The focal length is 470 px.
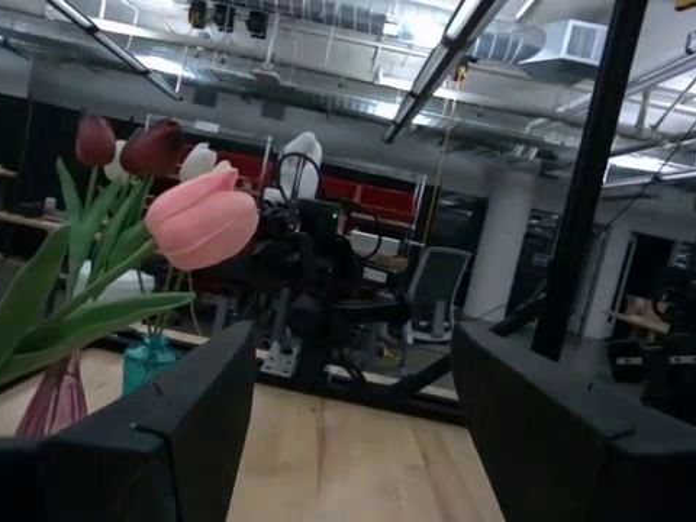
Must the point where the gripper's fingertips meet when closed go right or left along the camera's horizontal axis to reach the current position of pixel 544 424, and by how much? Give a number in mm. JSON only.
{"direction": "right", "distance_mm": 27}

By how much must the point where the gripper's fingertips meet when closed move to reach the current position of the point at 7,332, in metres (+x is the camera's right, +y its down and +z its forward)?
(-0.132, 0.007, 0.059)

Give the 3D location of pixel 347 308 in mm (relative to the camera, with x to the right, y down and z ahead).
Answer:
(-3, 79, 785)

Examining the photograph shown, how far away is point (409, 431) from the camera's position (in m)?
0.691

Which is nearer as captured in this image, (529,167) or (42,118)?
(42,118)

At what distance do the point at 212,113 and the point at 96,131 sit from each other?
4.915 metres

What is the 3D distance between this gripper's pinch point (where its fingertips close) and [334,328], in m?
0.657

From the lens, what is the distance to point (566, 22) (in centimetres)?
315.1

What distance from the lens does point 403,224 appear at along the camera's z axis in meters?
4.277

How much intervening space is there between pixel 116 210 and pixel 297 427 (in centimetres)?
37.5

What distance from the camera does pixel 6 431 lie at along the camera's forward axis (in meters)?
0.455

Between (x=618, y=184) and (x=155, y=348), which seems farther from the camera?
(x=618, y=184)

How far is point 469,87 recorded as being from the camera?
162.51 inches

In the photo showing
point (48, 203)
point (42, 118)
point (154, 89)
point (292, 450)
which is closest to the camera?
point (292, 450)

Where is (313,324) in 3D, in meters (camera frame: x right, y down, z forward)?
(-0.055, 0.100, 0.740)

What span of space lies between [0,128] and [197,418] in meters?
4.765

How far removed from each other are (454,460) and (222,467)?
24.27 inches

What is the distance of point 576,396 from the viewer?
7.2 centimetres

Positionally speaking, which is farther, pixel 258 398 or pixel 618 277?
pixel 618 277

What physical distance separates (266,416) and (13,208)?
119.65 inches

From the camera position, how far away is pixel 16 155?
369.0 cm

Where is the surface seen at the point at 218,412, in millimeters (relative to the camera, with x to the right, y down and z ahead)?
(-21, 24, 73)

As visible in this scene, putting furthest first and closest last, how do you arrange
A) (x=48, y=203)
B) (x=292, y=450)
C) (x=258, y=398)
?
1. (x=48, y=203)
2. (x=258, y=398)
3. (x=292, y=450)

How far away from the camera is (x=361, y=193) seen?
4226 mm

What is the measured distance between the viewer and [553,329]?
744 mm

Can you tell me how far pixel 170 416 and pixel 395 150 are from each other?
17.267 feet

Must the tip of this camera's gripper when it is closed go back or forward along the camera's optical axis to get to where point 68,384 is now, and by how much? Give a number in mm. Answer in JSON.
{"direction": "forward", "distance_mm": 268}
